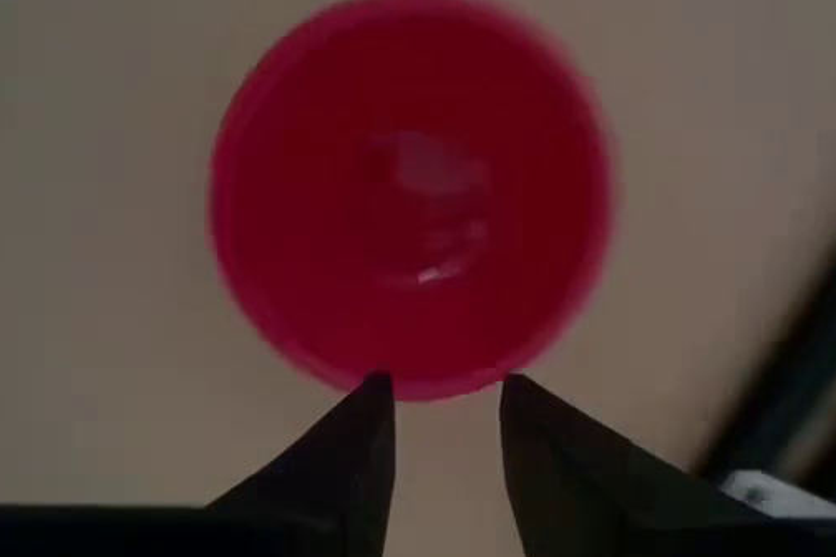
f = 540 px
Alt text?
Gripper over a round red bowl
Quick one: gripper-relative move to the magenta-red bowl at (412, 221), all three components? (Unit: millimetres)
4 mm to the left, then 15 mm up, then 88 mm forward
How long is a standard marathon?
About 42.2 kilometres
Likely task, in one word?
Grasping
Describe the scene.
A dim view looks down on a round, glossy red object with a pinkish rim, resting on a plain beige surface. Two dark gripper fingers reach in from the bottom edge. A blurry dark object runs along the right side, with a small pale piece near the lower corner.
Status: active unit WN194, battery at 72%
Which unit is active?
WN194
